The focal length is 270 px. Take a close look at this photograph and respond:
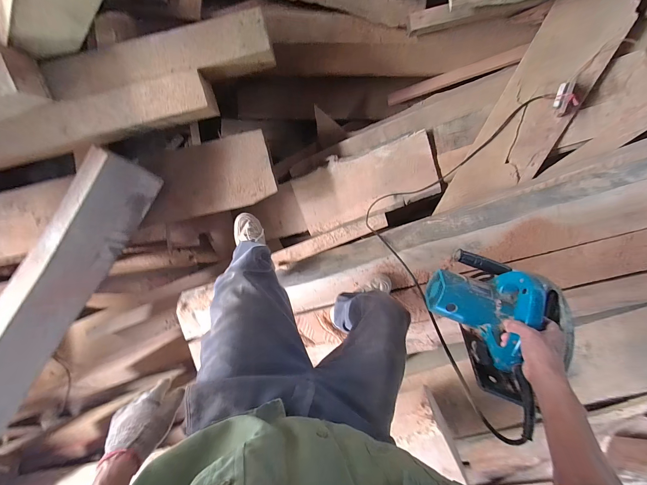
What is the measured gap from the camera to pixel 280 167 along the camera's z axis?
5.957 feet

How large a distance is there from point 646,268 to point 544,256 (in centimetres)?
33.1

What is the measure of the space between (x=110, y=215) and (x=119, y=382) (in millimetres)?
1338

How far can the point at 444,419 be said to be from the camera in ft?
4.286

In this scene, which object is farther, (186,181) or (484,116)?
(186,181)

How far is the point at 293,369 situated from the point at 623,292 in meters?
1.336

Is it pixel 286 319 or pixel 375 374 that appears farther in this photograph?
pixel 286 319

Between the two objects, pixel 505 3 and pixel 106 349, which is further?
pixel 106 349

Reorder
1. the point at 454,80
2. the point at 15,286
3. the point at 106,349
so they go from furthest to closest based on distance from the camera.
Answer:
the point at 106,349 > the point at 454,80 > the point at 15,286

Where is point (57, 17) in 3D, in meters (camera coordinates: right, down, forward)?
(-0.962, -0.814, 0.989)

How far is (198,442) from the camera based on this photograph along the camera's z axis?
0.330 m

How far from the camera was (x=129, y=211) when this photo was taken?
141.5 cm

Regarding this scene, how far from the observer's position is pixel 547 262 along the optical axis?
3.290 feet

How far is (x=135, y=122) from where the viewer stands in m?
1.236

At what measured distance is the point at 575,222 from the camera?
96.3 centimetres

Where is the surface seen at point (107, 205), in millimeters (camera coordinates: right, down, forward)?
(-1066, -184, 1351)

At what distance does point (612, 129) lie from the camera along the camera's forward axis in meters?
1.279

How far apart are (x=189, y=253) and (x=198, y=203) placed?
568mm

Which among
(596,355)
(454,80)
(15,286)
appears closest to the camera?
(596,355)

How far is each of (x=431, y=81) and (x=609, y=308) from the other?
1455 mm

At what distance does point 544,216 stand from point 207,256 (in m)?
1.934

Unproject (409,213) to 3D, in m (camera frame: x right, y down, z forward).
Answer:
(0.512, -0.173, 1.625)

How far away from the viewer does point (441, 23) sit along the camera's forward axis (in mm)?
1347
